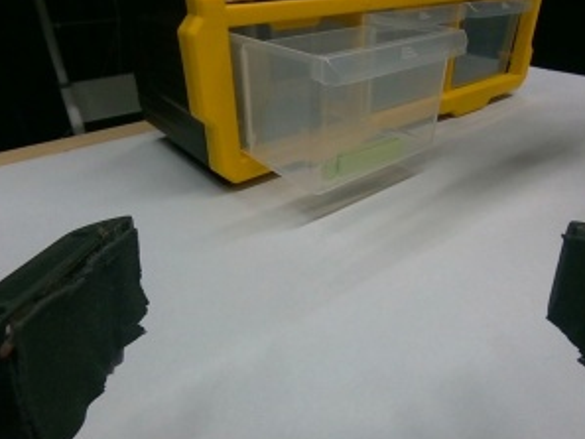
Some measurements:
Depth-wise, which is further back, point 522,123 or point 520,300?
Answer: point 522,123
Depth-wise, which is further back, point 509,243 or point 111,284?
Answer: point 509,243
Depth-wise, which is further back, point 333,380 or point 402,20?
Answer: point 402,20
